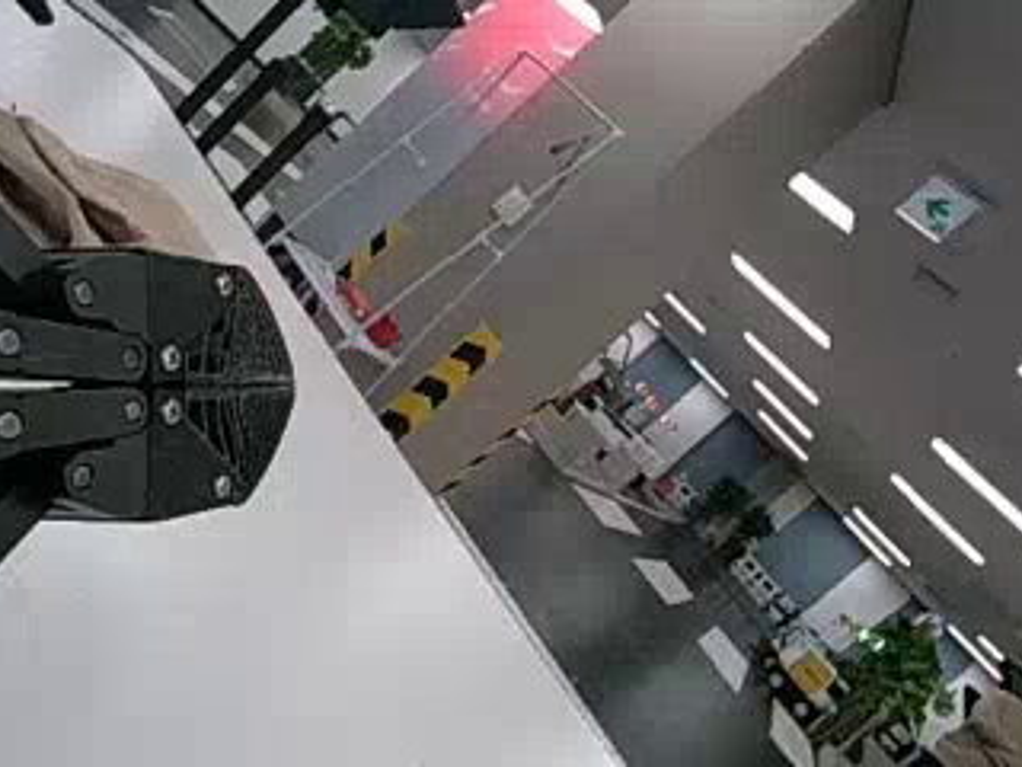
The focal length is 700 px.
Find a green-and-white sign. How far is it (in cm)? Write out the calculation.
Location: (940, 206)
Edges: (920, 227), (958, 189)
Span in the image = √((958 - 920)² + (227 - 189)²) = 54 px
Real span ≈ 22.5 cm
Depth = focal length · real span / span in the image = 700 · 22.5 / 54 = 291.7 cm
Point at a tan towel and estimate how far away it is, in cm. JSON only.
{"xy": [59, 209], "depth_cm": 47.1}
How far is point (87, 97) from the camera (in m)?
0.75
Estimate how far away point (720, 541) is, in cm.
1140.8
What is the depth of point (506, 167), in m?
2.65
